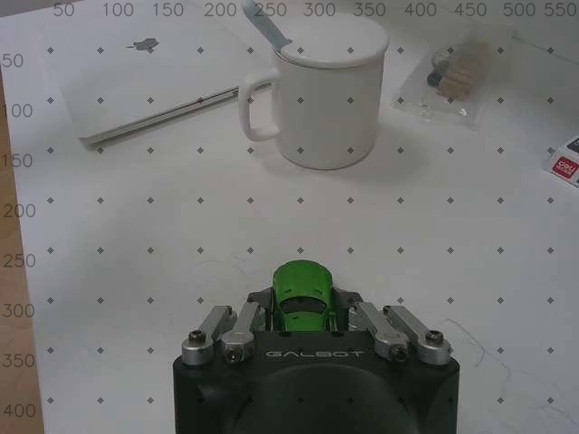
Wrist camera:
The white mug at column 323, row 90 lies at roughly 249mm from the camera.
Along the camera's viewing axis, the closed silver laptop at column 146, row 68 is 406mm out.
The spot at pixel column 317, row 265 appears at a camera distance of 212mm.
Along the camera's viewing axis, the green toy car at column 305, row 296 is 191mm out.
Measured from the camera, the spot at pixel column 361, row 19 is 272mm away.
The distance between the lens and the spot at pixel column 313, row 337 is 135mm.
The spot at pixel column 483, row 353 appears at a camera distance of 203mm.
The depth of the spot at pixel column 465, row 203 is 275mm.
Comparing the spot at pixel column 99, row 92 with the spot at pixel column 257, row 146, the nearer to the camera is the spot at pixel column 257, row 146.
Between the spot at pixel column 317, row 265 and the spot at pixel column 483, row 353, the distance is 108mm.
